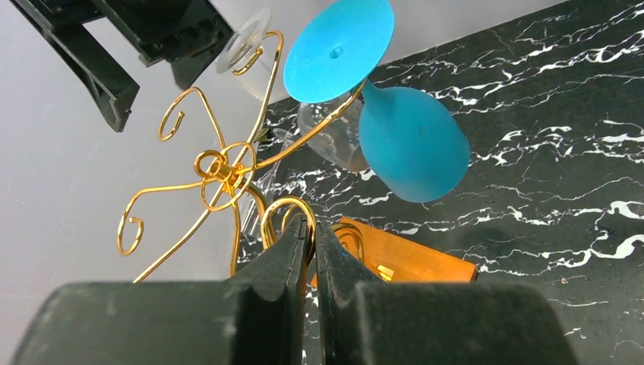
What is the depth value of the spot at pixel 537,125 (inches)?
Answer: 17.5
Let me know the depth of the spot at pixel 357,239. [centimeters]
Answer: 49.8
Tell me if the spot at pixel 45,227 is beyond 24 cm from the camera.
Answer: yes
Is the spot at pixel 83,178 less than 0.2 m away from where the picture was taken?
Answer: no
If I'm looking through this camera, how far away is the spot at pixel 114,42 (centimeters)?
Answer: 53.4
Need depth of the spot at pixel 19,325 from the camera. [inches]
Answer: 15.6
